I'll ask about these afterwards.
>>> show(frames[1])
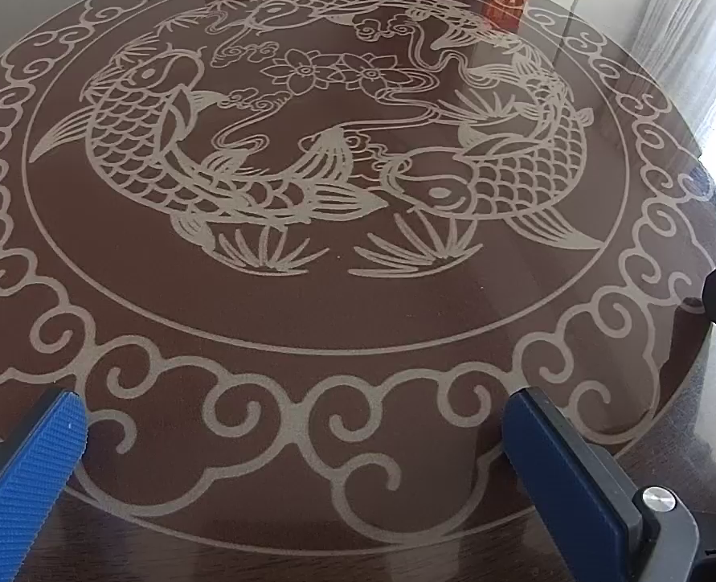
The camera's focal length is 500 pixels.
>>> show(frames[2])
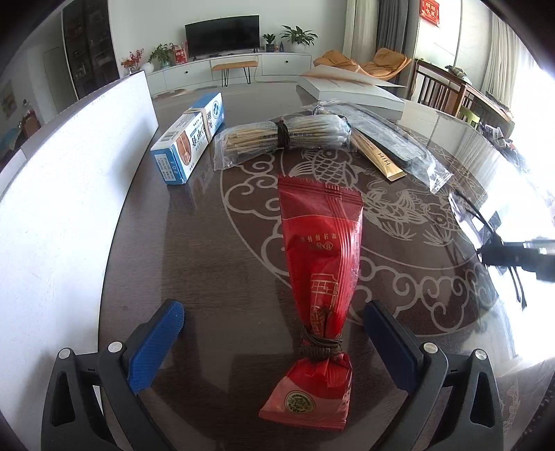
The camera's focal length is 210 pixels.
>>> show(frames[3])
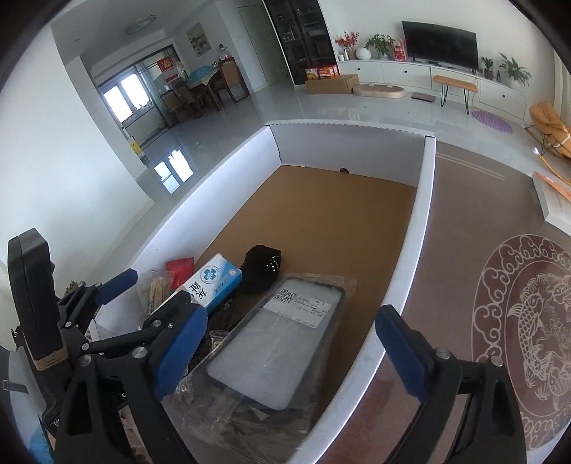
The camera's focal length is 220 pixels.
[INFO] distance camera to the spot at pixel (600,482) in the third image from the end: 3.0in.
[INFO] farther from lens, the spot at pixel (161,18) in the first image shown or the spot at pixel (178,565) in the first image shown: The spot at pixel (161,18) in the first image shown.
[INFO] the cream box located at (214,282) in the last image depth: 8.0in.
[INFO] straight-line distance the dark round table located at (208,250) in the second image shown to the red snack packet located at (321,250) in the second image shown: 3.2in.
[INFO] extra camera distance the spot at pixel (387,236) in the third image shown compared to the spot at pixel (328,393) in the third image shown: 3.3in.
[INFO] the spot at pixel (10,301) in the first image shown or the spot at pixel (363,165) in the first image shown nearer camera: The spot at pixel (10,301) in the first image shown.
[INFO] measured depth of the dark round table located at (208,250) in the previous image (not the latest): 5.3in.
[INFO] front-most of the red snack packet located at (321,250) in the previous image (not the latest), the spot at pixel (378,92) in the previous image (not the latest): The red snack packet located at (321,250) in the previous image (not the latest).
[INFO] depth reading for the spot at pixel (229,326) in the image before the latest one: 4.2in.
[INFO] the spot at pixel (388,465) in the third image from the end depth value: 4.3in.
